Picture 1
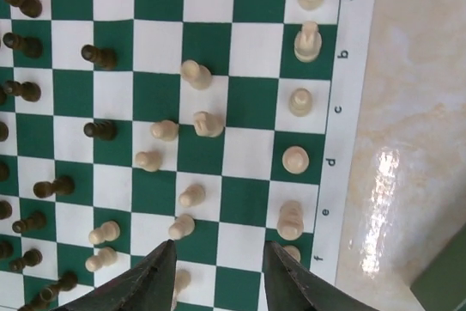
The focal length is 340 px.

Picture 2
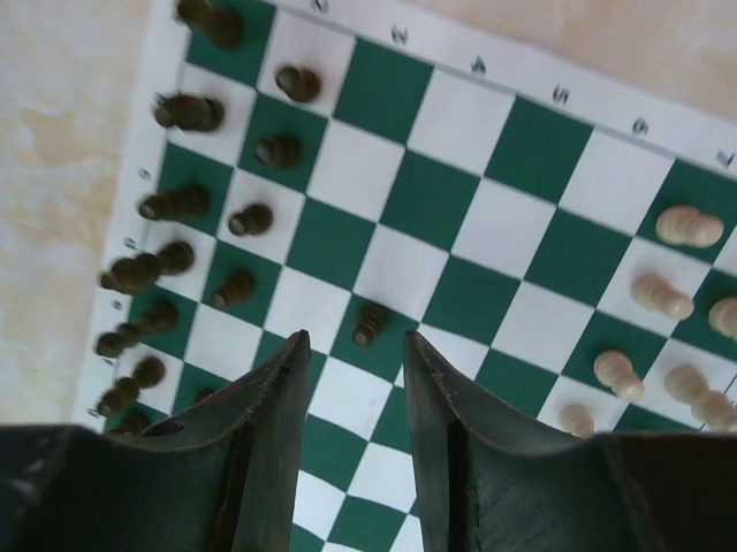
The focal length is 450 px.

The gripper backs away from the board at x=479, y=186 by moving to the left.
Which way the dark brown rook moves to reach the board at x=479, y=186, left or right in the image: right.
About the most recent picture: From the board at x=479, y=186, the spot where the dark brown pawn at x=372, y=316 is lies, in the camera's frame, 4.8 cm to the left, 6.0 cm down and 1.3 cm forward.
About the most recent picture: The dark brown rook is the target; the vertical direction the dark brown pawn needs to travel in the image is up.
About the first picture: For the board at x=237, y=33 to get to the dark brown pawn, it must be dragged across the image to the left.
